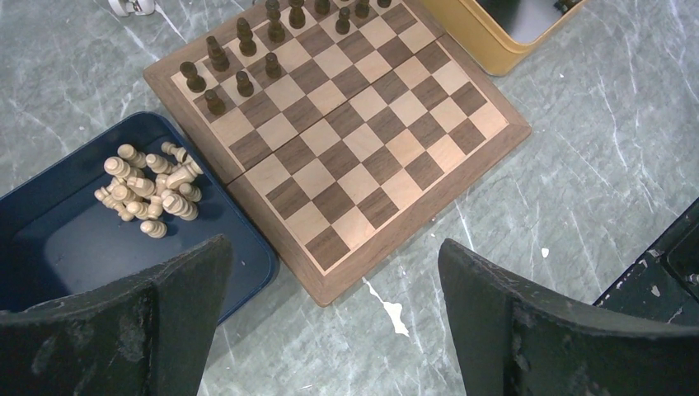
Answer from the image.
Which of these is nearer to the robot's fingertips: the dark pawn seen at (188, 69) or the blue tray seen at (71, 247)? dark pawn
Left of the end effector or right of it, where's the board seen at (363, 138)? right
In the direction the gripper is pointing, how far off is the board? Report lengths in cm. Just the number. 19.1
